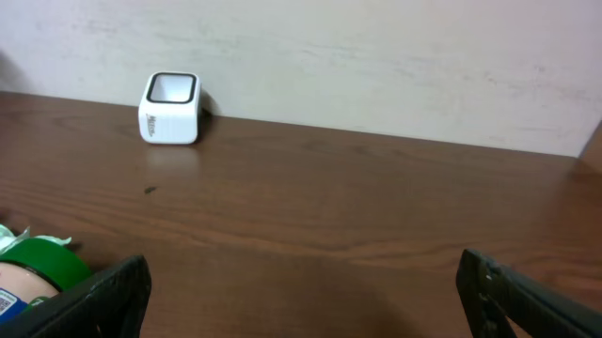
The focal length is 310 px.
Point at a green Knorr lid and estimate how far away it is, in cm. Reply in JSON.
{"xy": [36, 253], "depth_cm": 21.3}
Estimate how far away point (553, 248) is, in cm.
36.9
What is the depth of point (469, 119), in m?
0.586
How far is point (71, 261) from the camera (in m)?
0.223
